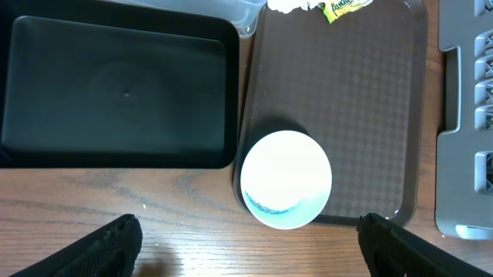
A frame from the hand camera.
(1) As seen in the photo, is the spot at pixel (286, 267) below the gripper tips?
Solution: Yes.
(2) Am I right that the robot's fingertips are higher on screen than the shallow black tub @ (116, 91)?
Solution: No.
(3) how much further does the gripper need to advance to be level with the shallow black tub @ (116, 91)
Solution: The remaining forward travel before the fingers are even with the shallow black tub @ (116, 91) is 23 cm.
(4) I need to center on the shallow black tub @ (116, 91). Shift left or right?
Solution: To center on the shallow black tub @ (116, 91), the arm must translate left.
